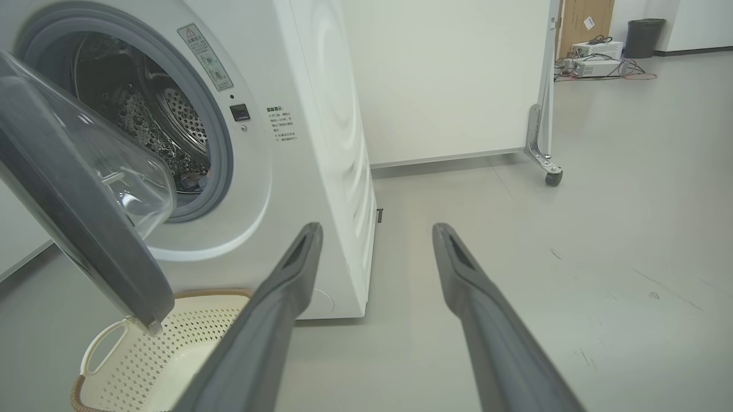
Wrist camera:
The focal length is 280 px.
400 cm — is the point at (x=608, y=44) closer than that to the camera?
yes
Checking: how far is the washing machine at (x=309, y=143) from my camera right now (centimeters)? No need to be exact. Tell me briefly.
Maybe 38 cm.
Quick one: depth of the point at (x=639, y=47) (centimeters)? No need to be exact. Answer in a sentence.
That's 194 cm.
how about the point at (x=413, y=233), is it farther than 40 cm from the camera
yes
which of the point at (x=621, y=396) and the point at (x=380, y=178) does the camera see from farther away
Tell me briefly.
Probably the point at (x=380, y=178).
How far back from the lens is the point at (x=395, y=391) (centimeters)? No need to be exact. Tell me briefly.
Roughly 50 cm.
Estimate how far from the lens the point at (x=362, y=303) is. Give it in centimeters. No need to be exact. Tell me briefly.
Roughly 60 cm from the viewpoint.
